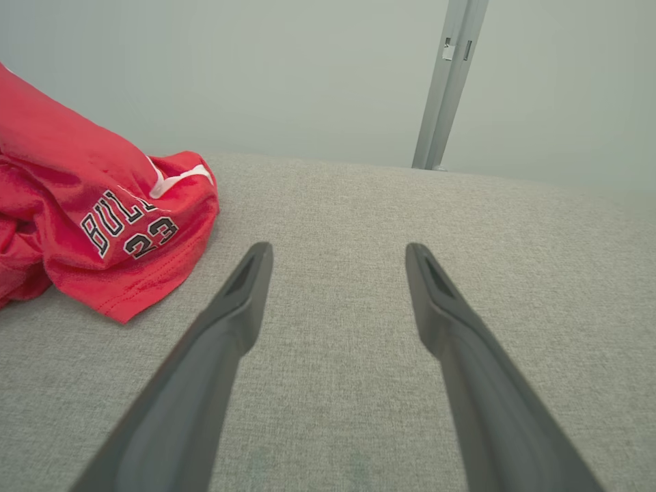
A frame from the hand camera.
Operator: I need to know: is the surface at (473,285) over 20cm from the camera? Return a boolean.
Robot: True
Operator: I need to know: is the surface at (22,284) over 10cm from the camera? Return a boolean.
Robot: True
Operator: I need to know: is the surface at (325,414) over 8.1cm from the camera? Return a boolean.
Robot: True
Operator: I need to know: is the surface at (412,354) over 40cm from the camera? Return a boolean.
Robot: False
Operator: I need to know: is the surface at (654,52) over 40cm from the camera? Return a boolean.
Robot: True
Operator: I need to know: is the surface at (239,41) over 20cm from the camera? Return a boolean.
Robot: True
